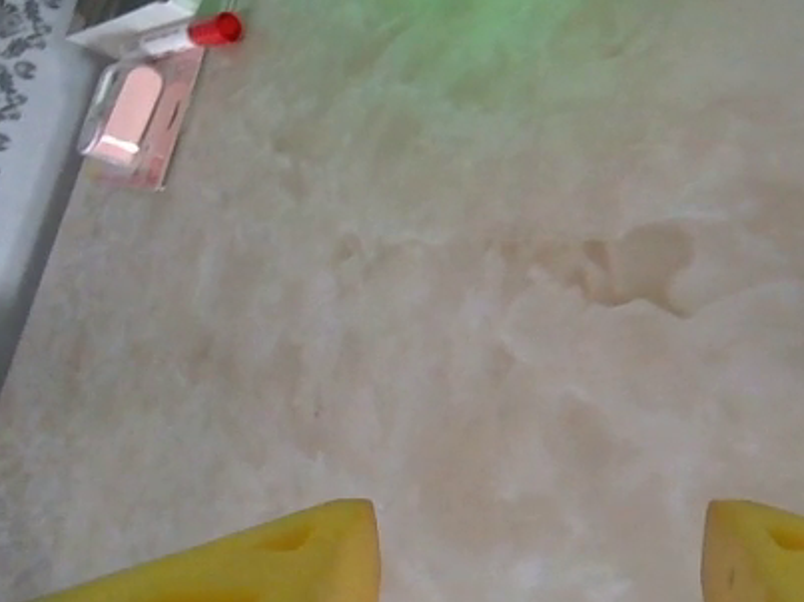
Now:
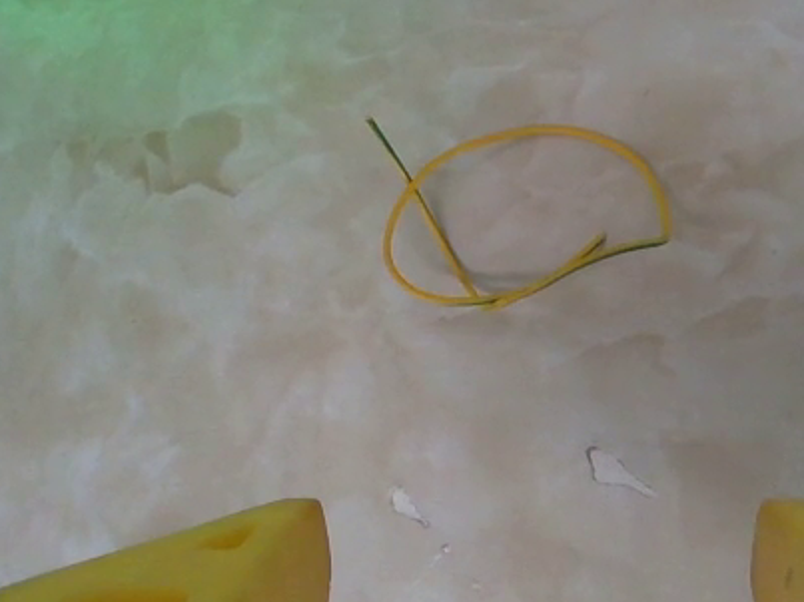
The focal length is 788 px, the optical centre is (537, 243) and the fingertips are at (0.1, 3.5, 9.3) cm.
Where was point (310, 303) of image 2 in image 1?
[787, 451]
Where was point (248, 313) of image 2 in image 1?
[709, 449]
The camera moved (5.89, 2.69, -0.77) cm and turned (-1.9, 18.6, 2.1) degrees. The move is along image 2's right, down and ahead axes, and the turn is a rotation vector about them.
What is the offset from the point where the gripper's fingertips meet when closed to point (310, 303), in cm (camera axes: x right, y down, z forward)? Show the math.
Match in image 1: (787, 451)
Lens distortion: small
Corrected for the turn = (787, 451) rotated by (1.9, -18.6, -2.1) degrees = (529, 410)
Disparity in x = 529 − 310 = 219 px
Pixels from centre = 529 − 537 = -8 px
Depth = (focal length × move right − pixels from centre × move ahead) / disparity = (788 × 5.89 − (-8) × (-0.77)) / 219 = (4641.32 − 6.16) / 219 = 4635.16 / 219 = 21.2 cm
Right of the camera = (x − centre x) × depth / focal length = (310 − 537) × 21.2 / 788 = -6.1 cm
Down from the camera = (y − centre y) × depth / focal length = (303 − 243) × 21.2 / 788 = 1.6 cm
Offset = (right, down, depth) − fingertips = (-6.1, 1.6, 21.2) − (0.1, 3.5, 9.3) = (-6.2, -1.9, 11.9) cm
Between the fingers? no
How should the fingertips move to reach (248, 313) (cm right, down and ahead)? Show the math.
Match in image 1: (709, 449)
Lens distortion: small
Corrected for the turn = (709, 449) rotated by (1.9, -18.6, -2.1) degrees = (457, 416)
Disparity in x = 457 − 248 = 209 px
Pixels from centre = 457 − 537 = -80 px
Depth = (focal length × move right − pixels from centre × move ahead) / disparity = (788 × 5.89 − (-80) × (-0.77)) / 209 = (4641.32 − 61.6) / 209 = 4579.72 / 209 = 21.9 cm
Right of the camera = (x − centre x) × depth / focal length = (248 − 537) × 21.9 / 788 = -8.0 cm
Down from the camera = (y − centre y) × depth / focal length = (313 − 243) × 21.9 / 788 = 1.9 cm
Offset = (right, down, depth) − fingertips = (-8.0, 1.9, 21.9) − (0.1, 3.5, 9.3) = (-8.1, -1.6, 12.6) cm
Between the fingers? no
